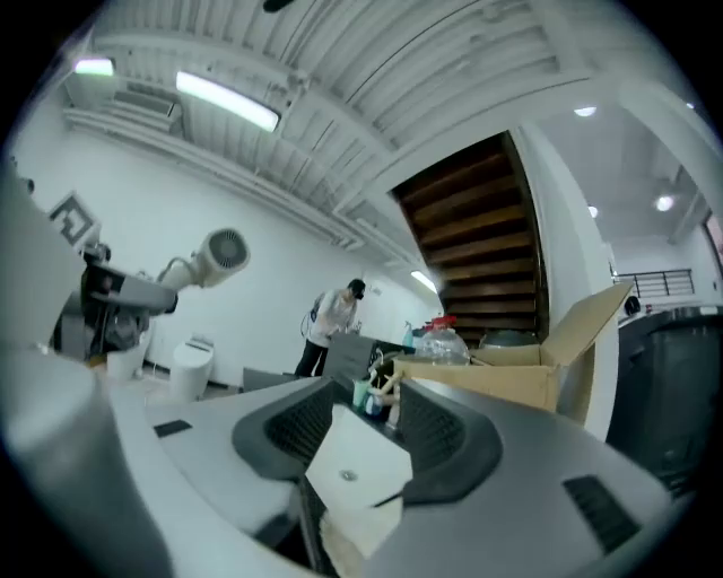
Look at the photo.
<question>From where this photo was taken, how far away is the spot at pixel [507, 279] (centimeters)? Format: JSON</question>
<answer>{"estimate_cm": 167}</answer>
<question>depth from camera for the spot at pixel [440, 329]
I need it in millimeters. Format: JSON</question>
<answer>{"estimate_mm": 746}</answer>
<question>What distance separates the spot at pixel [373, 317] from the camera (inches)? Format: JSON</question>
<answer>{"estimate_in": 131}</answer>
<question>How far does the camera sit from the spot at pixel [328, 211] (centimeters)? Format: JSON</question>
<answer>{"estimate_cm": 259}</answer>
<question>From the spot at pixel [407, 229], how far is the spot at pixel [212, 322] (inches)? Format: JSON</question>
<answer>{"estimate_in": 111}</answer>
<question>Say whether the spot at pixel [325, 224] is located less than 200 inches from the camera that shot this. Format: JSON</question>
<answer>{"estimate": true}</answer>
